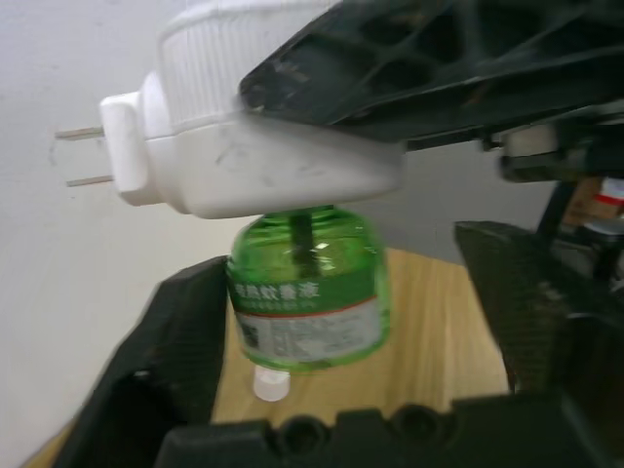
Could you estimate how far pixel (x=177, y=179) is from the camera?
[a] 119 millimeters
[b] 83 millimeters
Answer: b
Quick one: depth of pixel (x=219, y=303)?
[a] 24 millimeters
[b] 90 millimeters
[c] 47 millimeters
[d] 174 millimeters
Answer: b
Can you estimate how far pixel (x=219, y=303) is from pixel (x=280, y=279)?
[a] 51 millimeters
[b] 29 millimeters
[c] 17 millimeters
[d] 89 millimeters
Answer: c
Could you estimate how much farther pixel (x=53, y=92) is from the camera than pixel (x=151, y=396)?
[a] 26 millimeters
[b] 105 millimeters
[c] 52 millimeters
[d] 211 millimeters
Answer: d
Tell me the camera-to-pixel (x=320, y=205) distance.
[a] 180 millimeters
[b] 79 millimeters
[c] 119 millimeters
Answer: b
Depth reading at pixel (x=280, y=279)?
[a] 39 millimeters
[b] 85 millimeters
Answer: b
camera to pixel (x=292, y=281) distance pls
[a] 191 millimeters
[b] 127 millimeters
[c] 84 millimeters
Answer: c
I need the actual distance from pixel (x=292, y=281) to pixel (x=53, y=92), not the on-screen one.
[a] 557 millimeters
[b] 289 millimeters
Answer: b
